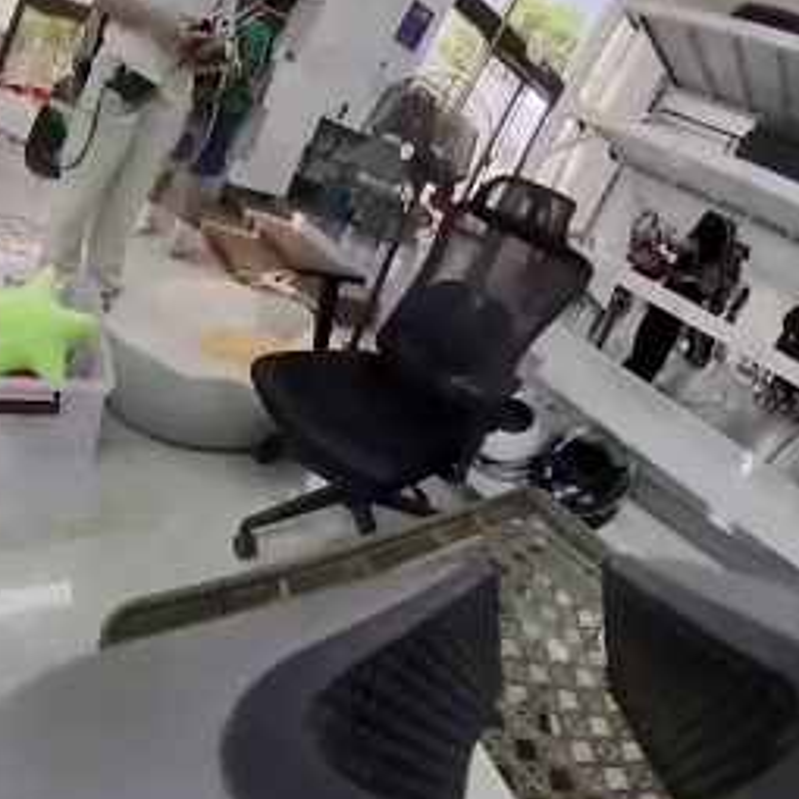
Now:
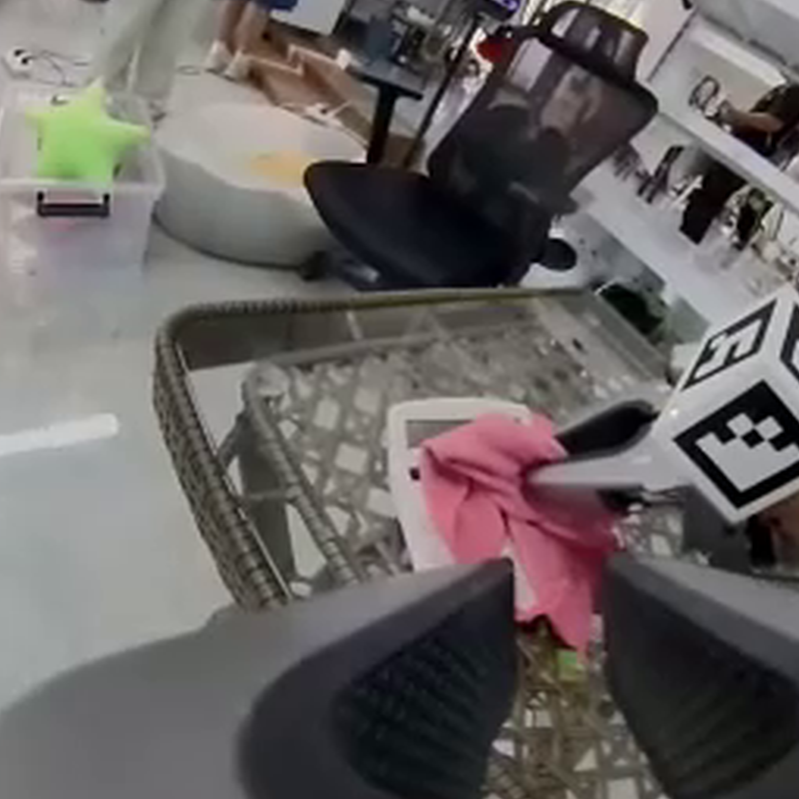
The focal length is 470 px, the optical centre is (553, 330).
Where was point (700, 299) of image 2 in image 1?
[655, 446]
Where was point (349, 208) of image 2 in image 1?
[296, 403]
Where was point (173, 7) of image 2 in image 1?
[121, 188]
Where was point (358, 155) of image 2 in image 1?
[306, 338]
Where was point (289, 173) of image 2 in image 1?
[239, 359]
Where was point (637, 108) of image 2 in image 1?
[572, 272]
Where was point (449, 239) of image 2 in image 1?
[399, 429]
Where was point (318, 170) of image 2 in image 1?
[264, 364]
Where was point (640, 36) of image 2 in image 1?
[569, 203]
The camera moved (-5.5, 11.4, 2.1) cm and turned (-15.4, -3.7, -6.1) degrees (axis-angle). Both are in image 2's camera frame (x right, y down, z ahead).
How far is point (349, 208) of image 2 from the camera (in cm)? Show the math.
Same point in image 1: (296, 403)
Lens distortion: too large to triangulate
Depth by eye ~ 100.8 cm
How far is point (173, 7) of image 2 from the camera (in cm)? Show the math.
Same point in image 1: (121, 188)
Lens distortion: too large to triangulate
Depth by eye ~ 112.1 cm
